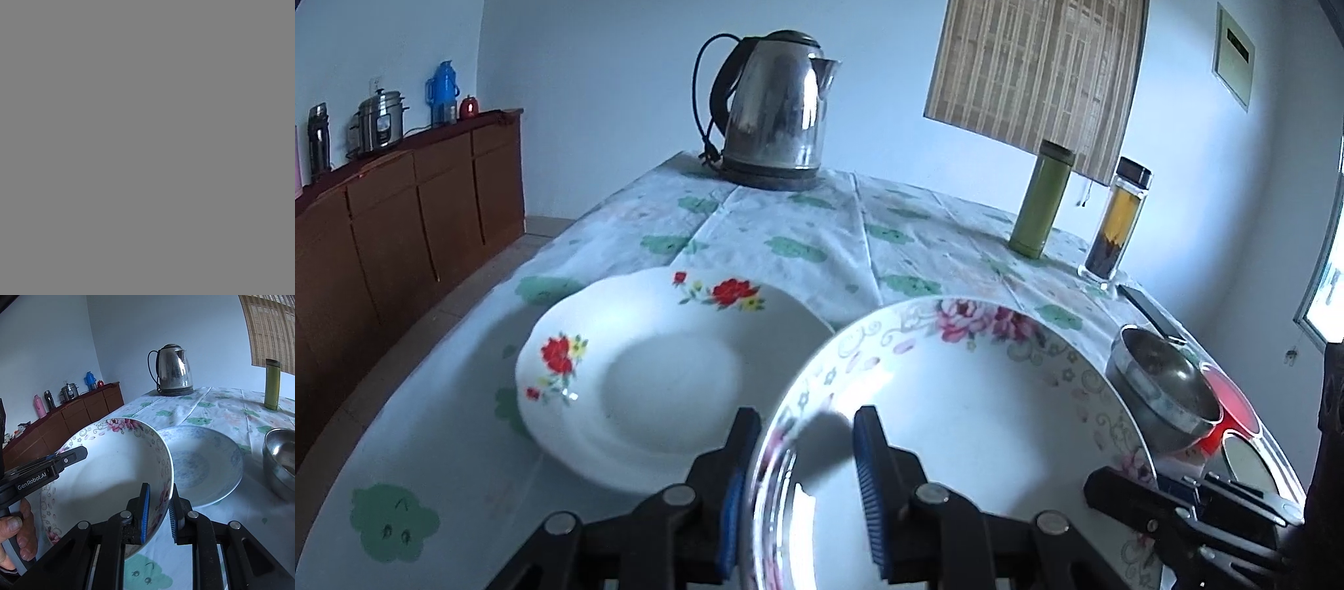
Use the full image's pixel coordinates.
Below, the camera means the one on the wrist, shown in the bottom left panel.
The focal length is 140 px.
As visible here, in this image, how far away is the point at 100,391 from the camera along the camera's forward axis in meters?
2.08

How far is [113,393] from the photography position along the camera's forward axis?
7.616 ft

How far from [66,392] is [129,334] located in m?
1.31

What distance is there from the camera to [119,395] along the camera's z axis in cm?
244.8

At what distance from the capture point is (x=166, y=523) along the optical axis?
0.14 metres

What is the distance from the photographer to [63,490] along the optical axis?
0.15 metres

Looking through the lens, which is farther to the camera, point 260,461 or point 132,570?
point 260,461

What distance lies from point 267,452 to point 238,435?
145 mm

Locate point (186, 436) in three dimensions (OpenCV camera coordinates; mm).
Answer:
(73, -12, 255)

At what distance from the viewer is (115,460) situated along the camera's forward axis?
17.3cm

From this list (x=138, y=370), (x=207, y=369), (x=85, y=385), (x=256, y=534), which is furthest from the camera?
(x=85, y=385)

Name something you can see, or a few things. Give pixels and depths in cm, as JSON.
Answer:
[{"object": "blue-patterned plate", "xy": [203, 463], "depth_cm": 20.5}]

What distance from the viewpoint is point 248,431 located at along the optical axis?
0.845 feet

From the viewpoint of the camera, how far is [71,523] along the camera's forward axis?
0.12m

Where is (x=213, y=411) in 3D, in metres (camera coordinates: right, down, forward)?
(0.195, -0.095, 0.378)

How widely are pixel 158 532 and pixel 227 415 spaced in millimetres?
348

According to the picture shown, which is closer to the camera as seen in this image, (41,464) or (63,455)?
(41,464)

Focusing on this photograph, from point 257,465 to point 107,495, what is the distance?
0.23 metres
